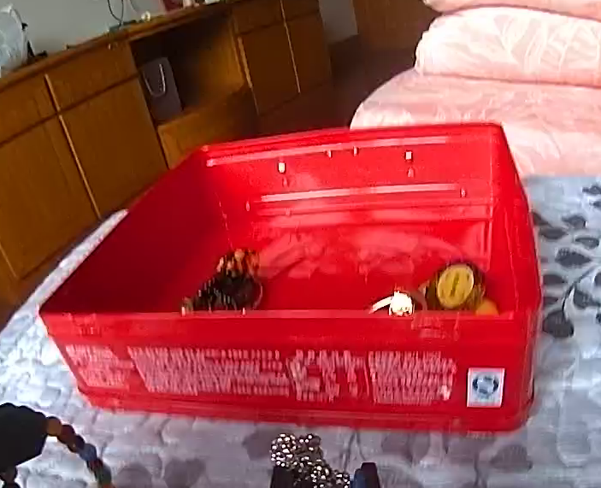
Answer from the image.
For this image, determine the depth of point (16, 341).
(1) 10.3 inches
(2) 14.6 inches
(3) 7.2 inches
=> 2
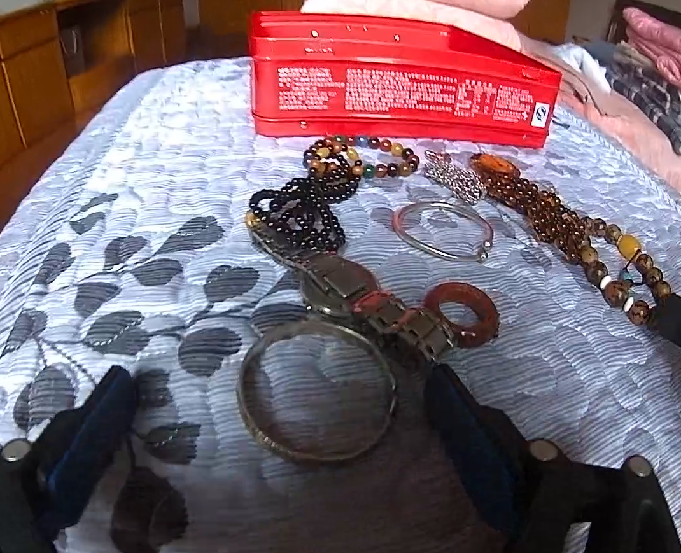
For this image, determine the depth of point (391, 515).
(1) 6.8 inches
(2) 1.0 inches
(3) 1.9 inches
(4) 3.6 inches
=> 4
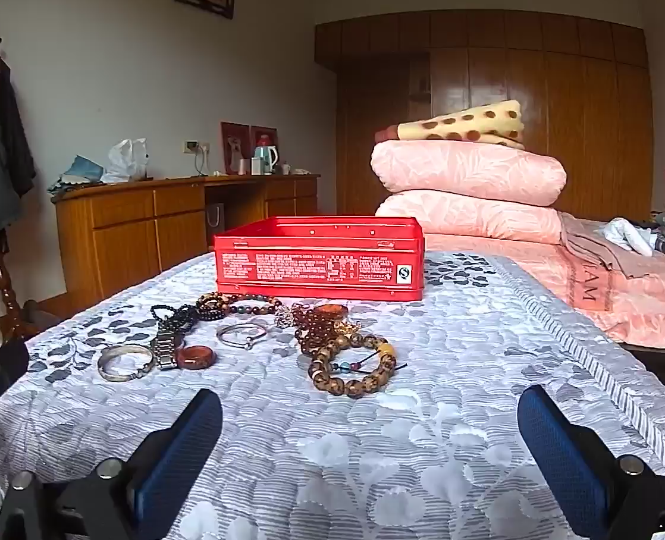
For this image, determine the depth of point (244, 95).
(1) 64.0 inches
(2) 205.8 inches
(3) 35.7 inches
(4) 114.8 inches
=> 4
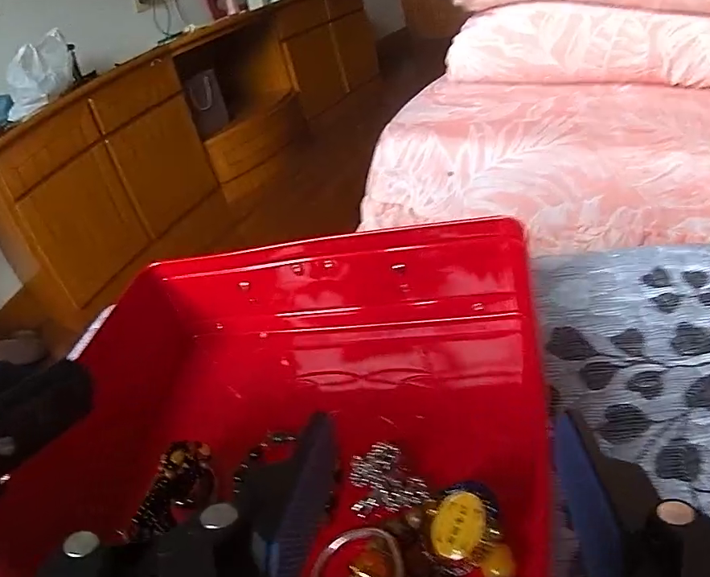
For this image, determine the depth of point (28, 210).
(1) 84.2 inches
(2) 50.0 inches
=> 2
